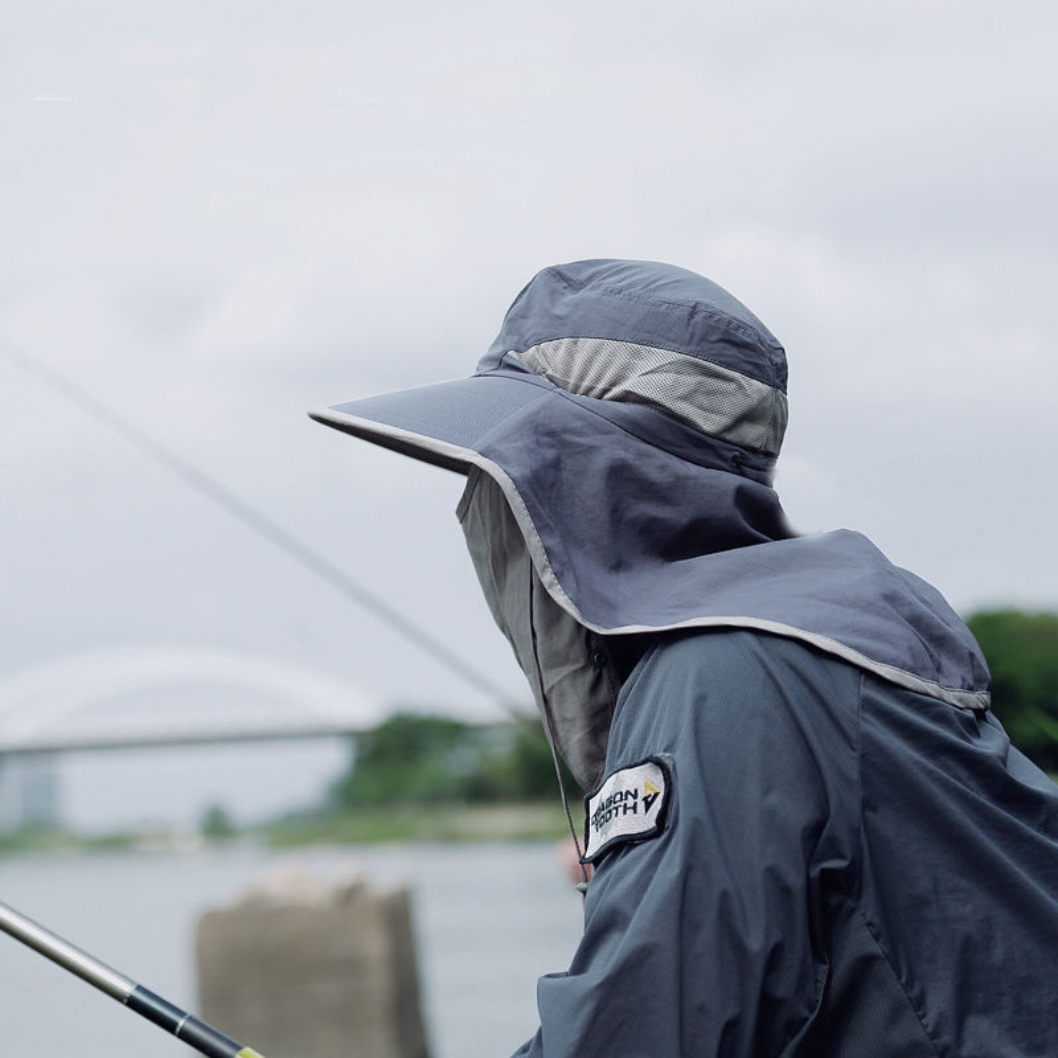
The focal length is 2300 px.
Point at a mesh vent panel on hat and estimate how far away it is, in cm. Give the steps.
Pixel: (667, 388)
Edge pixels: (513, 353), (786, 419)
Size in pixels = √((786 - 513)² + (419 - 353)²) = 281 px
Real size ≈ 20.1 cm
Depth = focal length · real size / size in pixels = 2300 · 20.1 / 281 = 164.5 cm
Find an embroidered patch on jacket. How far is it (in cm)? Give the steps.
Pixel: (627, 807)
Edge pixels: (585, 861), (667, 765)
Size in pixels = √((667 - 585)² + (861 - 765)²) = 126 px
Real size ≈ 8.0 cm
Depth = focal length · real size / size in pixels = 2300 · 8.0 / 126 = 146.0 cm
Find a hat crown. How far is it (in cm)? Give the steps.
Pixel: (652, 345)
Edge pixels: (515, 300), (784, 390)
Size in pixels = √((784 - 515)² + (390 - 300)²) = 284 px
Real size ≈ 20.6 cm
Depth = focal length · real size / size in pixels = 2300 · 20.6 / 284 = 166.8 cm
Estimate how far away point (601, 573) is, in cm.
158.0
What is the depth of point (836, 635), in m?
1.467
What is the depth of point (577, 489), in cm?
159.8
